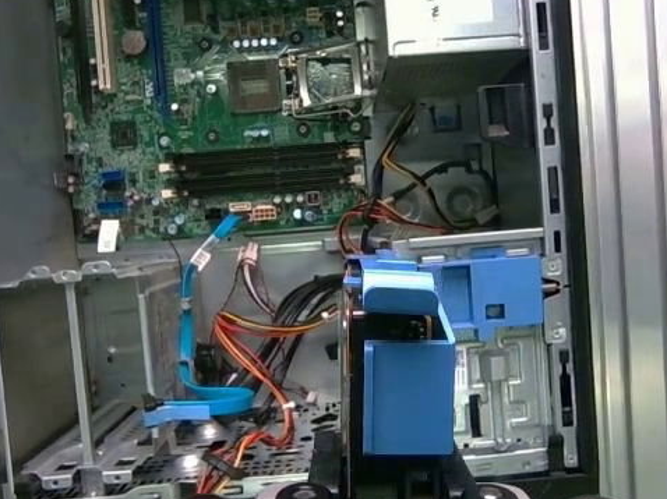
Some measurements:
From the camera, how far is the motherboard? About 448 mm.
Any idea how wide the processor chip near 256,91 is? About 41 mm.
